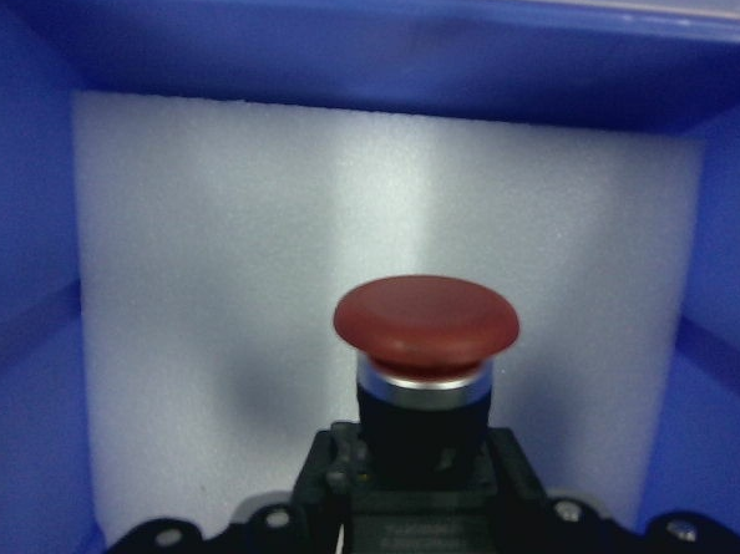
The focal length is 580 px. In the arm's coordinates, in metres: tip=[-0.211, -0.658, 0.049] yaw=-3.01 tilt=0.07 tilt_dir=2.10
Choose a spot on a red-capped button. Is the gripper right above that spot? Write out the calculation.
Red-capped button: pixel (422, 326)
Where the gripper would land: (405, 428)
Gap right in the image ≈ 0.001 m
Gap up in the image ≈ 0.046 m
Image right, in the arm's axes = (cos(yaw), sin(yaw)) = (cos(-3.01), sin(-3.01)) = (-0.991, -0.131)
Image up, in the arm's axes = (-sin(yaw), cos(yaw)) = (0.131, -0.991)
Move = gap right × image right + gap up × image up = 0.001 × (-0.991, -0.131) + 0.046 × (0.131, -0.991) = (0.005, -0.046) m
Goal = tip + move = (-0.211, -0.658) + (0.005, -0.046) = (-0.206, -0.704) m
Distance to move = √(0.005² + (-0.046)²) = 0.046 m
Lined up (within 0.02 m)? 0.046 ≥ 0.02, so no
